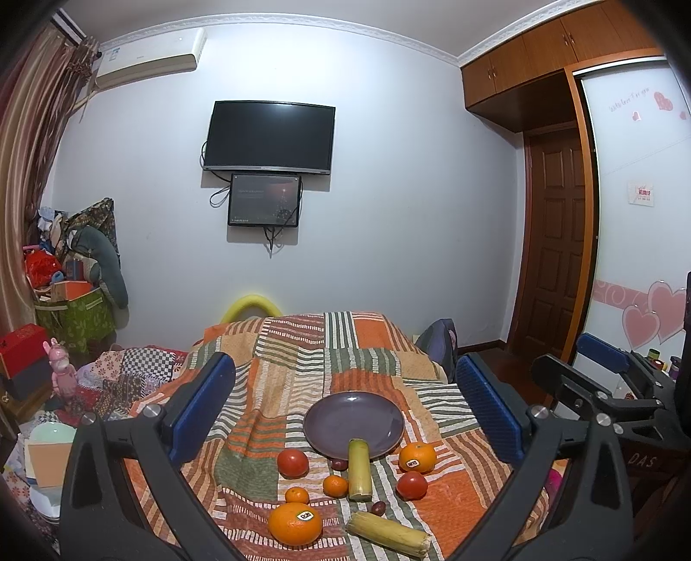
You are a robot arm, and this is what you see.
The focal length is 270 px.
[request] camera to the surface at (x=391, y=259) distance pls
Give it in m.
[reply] 1.68 meters
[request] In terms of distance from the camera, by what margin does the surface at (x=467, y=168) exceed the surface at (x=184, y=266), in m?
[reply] 0.39 meters
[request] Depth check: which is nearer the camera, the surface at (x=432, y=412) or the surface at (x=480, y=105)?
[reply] the surface at (x=432, y=412)
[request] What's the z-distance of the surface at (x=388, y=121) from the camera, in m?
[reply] 1.50 meters
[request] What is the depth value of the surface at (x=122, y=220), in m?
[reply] 1.16 meters
